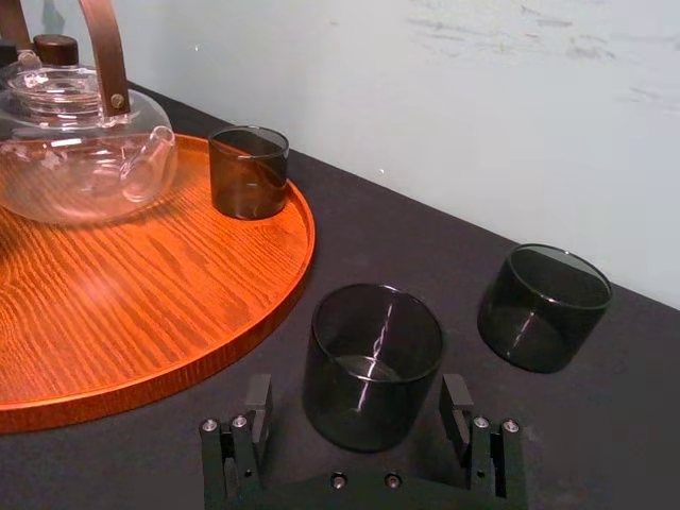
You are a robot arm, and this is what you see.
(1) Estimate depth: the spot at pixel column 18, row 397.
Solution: Approximately 20.6 cm.
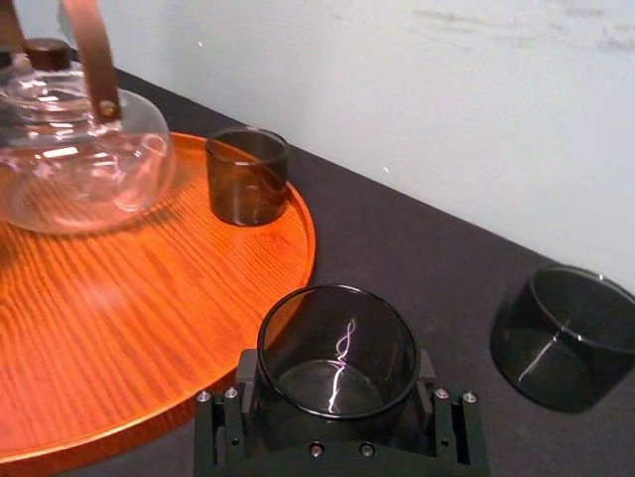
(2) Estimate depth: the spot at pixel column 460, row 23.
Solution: Approximately 32.8 cm.
